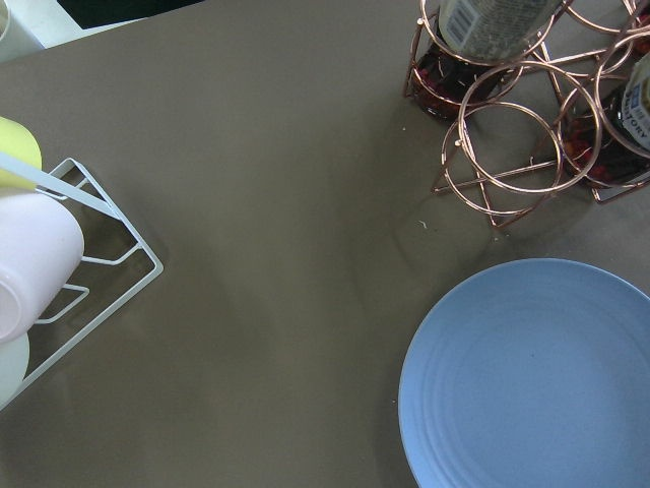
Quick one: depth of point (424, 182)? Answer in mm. 411
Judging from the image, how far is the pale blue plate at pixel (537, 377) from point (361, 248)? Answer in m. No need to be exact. 0.18
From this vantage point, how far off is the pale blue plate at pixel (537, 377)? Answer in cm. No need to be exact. 38
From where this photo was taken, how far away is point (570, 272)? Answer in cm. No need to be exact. 37
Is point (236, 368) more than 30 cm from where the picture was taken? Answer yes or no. yes
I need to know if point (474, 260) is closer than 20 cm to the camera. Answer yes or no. no
